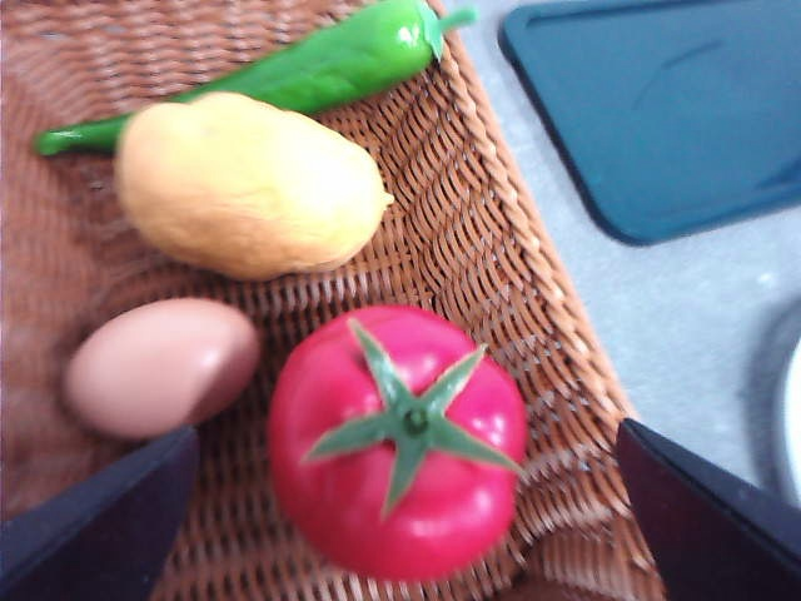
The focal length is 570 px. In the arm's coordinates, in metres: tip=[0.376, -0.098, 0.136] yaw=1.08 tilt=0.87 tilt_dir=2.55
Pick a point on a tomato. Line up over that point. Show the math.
Tomato: pixel (397, 441)
Where the gripper would land: (402, 467)
Offset right in the picture ≈ -0.002 m
Offset up in the picture ≈ 0.007 m
Picture right, in the arm's axes = (cos(yaw), sin(yaw)) = (cos(1.08), sin(1.08)) = (0.471, 0.882)
Picture up, in the arm's axes = (-sin(yaw), cos(yaw)) = (-0.882, 0.471)
Move = offset right × picture right + offset up × picture up = -0.002 × (0.471, 0.882) + 0.007 × (-0.882, 0.471) = (-0.007, 0.002) m
Target = tip + move = (0.376, -0.098) + (-0.007, 0.002) = (0.369, -0.096) m
Length of the move = √((-0.007)² + 0.002²) = 0.007 m
Lined up before moving (within 0.02 m)? 0.007 < 0.02, so yes
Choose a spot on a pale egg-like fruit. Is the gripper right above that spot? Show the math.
Pale egg-like fruit: pixel (159, 364)
Where the gripper would land: (402, 467)
Offset right in the picture ≈ -0.074 m
Offset up in the picture ≈ 0.037 m
Picture right, in the arm's axes = (cos(yaw), sin(yaw)) = (cos(1.08), sin(1.08)) = (0.471, 0.882)
Picture up, in the arm's axes = (-sin(yaw), cos(yaw)) = (-0.882, 0.471)
Move = offset right × picture right + offset up × picture up = -0.074 × (0.471, 0.882) + 0.037 × (-0.882, 0.471) = (-0.067, -0.048) m
Target = tip + move = (0.376, -0.098) + (-0.067, -0.048) = (0.309, -0.146) m
Length of the move = √((-0.067)² + (-0.048)²) = 0.082 m
Lined up (within 0.02 m)? 0.082 ≥ 0.02, so no
